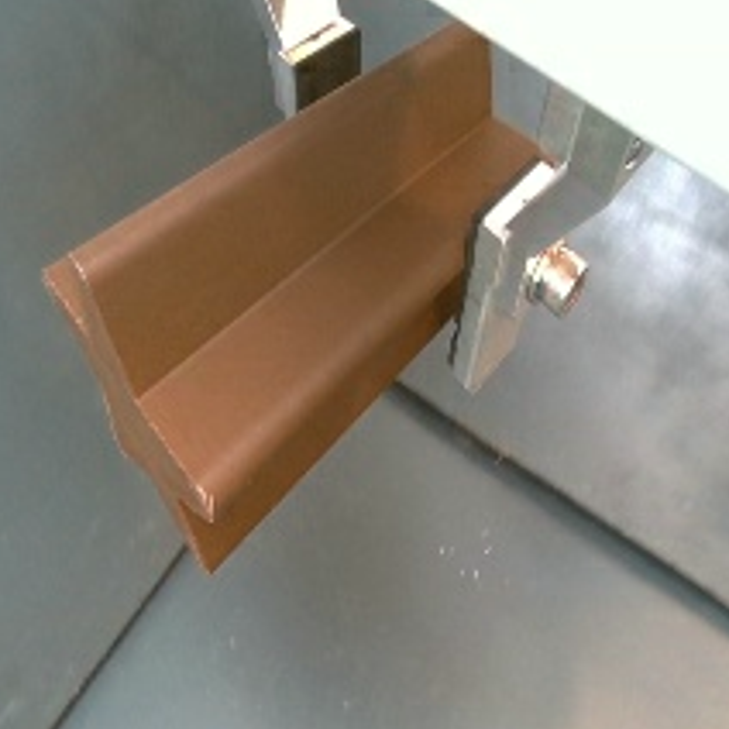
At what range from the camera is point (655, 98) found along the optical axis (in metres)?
0.06

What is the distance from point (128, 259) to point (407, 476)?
23.3 centimetres

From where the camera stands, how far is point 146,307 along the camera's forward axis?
9.3 cm

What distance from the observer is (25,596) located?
0.23 metres

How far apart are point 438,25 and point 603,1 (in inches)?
10.74

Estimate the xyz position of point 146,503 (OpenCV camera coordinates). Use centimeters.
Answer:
(-10.6, 5.1, 26.0)

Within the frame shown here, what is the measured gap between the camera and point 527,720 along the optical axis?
9.69 inches

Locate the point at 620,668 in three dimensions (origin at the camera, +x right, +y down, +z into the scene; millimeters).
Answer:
(125, 112, 259)

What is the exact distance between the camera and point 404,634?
0.862ft

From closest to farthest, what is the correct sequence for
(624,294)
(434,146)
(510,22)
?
(510,22), (434,146), (624,294)

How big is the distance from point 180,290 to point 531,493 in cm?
25.1

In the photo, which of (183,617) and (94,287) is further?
(183,617)

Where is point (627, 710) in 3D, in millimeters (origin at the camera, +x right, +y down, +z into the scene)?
(124, 122, 250)

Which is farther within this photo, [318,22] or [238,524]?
[318,22]

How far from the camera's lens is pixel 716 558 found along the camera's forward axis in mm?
267

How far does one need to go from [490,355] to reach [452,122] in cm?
4.5

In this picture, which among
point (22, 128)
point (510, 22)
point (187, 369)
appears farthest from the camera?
point (22, 128)

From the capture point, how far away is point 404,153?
0.13 meters

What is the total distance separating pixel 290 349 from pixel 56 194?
193mm

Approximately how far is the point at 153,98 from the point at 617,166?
242mm

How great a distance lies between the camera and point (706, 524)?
26.9 cm

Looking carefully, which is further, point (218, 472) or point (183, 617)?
point (183, 617)

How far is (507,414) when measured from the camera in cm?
30.2
